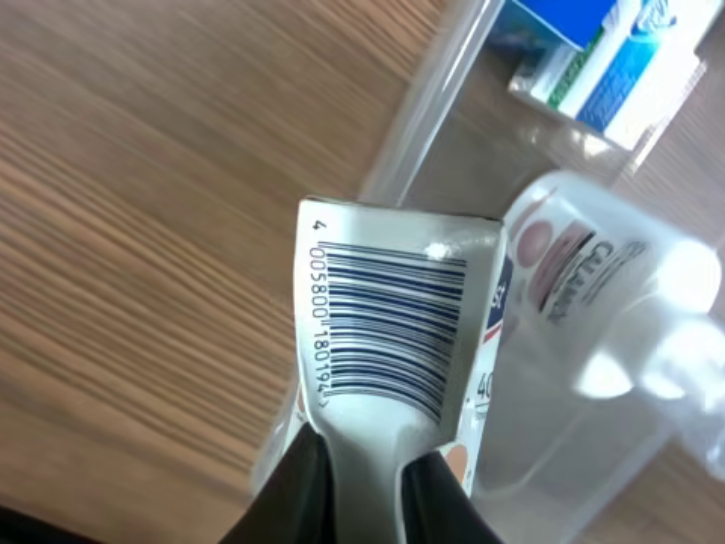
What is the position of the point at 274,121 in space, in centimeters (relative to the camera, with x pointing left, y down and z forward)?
(3.9, -6.7, 21.8)

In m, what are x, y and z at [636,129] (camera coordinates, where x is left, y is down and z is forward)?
(-0.108, -0.056, 0.190)

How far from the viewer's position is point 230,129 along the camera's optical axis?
219mm

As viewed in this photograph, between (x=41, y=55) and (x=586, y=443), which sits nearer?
(x=41, y=55)

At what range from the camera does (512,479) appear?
12.59 inches

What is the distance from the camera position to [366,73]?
0.211 m

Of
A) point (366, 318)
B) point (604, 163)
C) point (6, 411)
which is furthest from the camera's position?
point (6, 411)

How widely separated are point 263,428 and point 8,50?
222mm

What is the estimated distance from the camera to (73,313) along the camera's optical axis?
0.253 m

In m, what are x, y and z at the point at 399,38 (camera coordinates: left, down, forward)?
(-0.016, -0.098, 0.206)

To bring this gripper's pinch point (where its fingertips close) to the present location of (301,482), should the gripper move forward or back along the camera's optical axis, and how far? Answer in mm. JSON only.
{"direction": "back", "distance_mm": 27}

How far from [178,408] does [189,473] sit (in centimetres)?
5.2

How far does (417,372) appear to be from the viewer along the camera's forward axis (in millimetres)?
79

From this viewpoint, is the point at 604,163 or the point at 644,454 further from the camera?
the point at 644,454

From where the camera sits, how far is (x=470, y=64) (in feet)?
0.693

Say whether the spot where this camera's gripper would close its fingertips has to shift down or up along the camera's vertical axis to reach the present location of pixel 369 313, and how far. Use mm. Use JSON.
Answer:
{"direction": "up", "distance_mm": 27}

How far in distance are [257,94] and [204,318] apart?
0.117m

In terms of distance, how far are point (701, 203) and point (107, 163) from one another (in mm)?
287

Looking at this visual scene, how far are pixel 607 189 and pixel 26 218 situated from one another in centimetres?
27.9

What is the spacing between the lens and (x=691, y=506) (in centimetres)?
34.0

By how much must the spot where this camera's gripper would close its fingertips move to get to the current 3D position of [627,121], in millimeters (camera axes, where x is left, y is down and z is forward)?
(-103, -92, 94)

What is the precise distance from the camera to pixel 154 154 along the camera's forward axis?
222 millimetres

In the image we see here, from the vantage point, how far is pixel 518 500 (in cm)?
32.8

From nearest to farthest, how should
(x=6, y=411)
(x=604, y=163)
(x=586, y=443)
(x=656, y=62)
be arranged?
(x=656, y=62) < (x=604, y=163) < (x=6, y=411) < (x=586, y=443)

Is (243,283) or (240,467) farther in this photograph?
(240,467)

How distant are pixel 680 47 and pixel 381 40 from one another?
0.114 m

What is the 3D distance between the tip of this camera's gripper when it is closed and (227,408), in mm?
209
